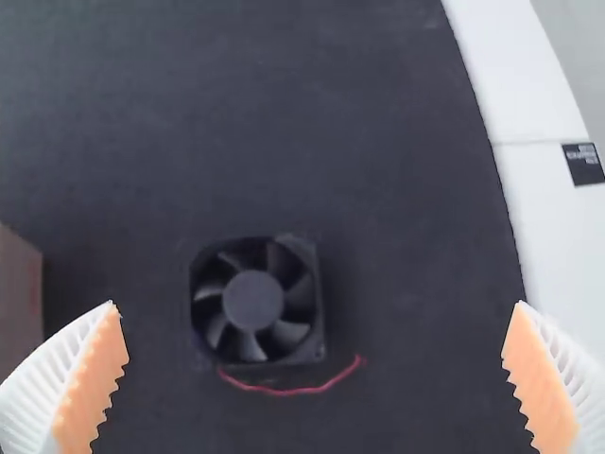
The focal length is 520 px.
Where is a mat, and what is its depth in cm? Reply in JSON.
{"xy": [285, 113], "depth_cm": 44.1}
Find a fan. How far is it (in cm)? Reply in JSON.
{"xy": [252, 301], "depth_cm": 35.9}
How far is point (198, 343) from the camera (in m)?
0.35
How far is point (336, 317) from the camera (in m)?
0.39
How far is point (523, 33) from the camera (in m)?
0.50
